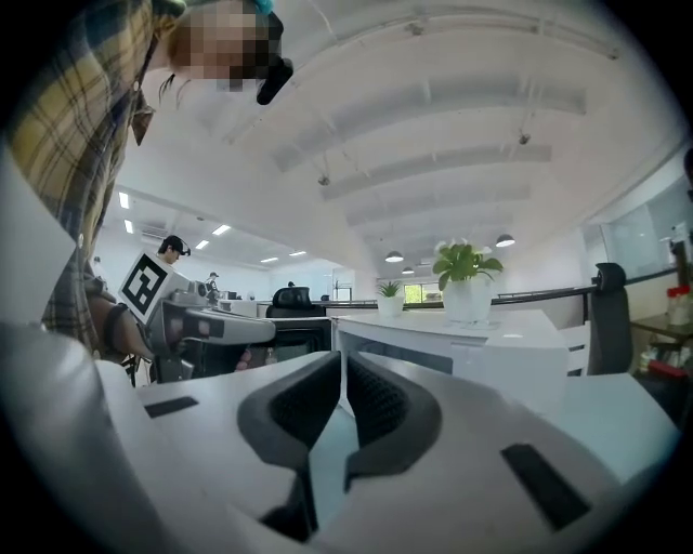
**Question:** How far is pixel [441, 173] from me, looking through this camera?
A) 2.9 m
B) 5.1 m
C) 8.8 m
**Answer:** A)

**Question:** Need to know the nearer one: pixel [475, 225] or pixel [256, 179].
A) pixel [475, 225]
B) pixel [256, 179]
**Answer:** B)

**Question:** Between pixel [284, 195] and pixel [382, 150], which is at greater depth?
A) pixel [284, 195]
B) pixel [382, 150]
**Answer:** A)

